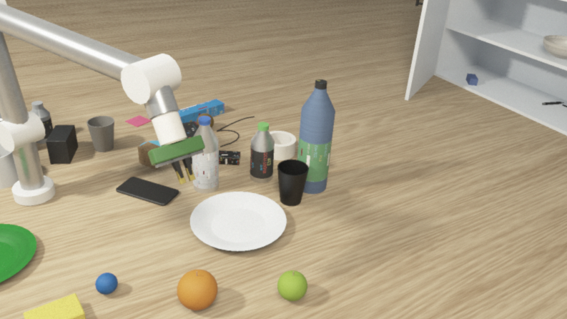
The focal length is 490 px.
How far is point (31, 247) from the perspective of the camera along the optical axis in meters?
1.08

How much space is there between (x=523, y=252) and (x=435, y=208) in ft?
0.78

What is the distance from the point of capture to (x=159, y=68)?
876 mm

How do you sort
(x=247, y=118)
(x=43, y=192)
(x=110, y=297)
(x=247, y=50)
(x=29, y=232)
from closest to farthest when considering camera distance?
(x=110, y=297) < (x=29, y=232) < (x=43, y=192) < (x=247, y=118) < (x=247, y=50)

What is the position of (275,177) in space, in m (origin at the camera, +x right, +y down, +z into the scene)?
(-0.022, 0.052, 1.410)

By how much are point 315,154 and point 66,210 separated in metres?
0.64

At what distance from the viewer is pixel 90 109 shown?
1718mm

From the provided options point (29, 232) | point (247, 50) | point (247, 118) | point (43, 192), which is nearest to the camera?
point (29, 232)

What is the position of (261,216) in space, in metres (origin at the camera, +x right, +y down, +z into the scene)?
(-0.056, 0.143, 1.244)

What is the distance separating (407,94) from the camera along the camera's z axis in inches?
76.21

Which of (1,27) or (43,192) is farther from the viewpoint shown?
(43,192)

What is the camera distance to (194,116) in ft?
5.46

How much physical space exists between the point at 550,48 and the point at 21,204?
1776 mm

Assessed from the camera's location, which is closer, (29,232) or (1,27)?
(1,27)

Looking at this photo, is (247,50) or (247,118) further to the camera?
(247,50)

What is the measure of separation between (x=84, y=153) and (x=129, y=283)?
582 mm

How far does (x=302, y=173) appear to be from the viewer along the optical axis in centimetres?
130.1

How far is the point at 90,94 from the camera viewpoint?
1.83 metres

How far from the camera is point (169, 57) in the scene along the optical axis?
2.972 ft

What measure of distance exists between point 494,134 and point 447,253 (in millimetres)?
741

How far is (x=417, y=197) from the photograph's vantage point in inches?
53.64

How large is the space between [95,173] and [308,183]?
1.945 feet

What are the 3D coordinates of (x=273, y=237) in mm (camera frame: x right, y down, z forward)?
(-23, 181, 1155)
